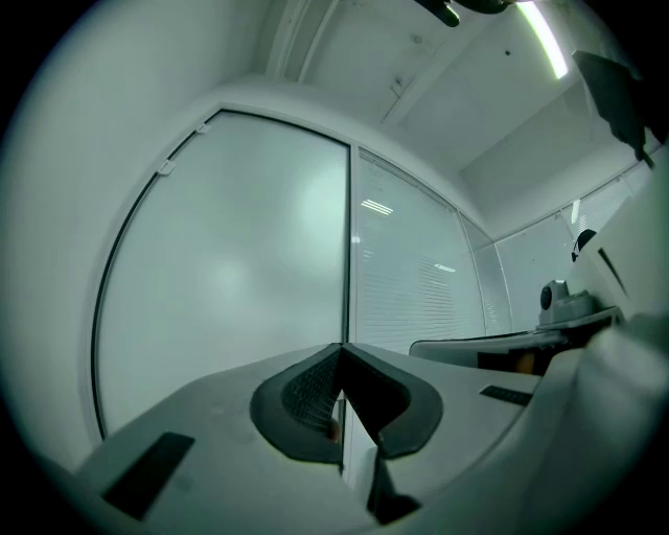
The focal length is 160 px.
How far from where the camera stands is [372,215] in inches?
30.50

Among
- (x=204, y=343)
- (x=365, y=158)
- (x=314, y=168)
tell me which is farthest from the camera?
(x=365, y=158)

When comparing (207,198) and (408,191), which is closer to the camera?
(207,198)

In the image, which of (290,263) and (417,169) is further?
(417,169)

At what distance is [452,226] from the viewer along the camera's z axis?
121.9cm

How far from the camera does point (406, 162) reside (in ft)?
3.942

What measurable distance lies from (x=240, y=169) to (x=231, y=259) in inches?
16.21

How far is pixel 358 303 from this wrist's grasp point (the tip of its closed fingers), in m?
0.463

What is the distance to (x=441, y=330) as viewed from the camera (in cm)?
75.8

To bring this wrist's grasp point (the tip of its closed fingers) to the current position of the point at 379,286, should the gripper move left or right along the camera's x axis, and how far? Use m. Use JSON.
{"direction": "right", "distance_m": 0.171}

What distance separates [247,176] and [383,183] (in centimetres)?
78.0

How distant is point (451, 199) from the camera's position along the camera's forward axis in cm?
142.5

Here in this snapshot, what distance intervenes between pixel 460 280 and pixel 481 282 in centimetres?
46.9

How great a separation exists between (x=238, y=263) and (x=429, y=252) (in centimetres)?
99.9

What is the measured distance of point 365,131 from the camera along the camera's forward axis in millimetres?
1106

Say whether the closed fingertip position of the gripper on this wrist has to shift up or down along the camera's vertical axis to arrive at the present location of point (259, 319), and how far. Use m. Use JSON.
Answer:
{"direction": "down", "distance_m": 0.106}

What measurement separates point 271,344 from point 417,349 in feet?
1.437

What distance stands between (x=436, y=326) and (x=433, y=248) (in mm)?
499

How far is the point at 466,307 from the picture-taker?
3.117 ft

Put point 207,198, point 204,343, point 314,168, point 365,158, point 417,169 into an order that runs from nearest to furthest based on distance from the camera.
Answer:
point 204,343
point 207,198
point 314,168
point 365,158
point 417,169

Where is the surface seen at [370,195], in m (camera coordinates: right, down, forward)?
(0.182, -0.391, 0.822)

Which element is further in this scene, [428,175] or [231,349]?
[428,175]

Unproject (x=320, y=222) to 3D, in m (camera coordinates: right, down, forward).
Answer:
(-0.071, -0.183, 0.632)

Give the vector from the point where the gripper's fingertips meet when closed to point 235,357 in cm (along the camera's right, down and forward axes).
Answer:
(-30.0, 20.9, 25.9)

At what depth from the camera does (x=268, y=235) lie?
20.62 inches

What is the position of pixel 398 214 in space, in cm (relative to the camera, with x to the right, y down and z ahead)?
(36.4, -30.9, 88.2)

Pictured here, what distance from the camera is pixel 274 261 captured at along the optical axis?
0.506 metres
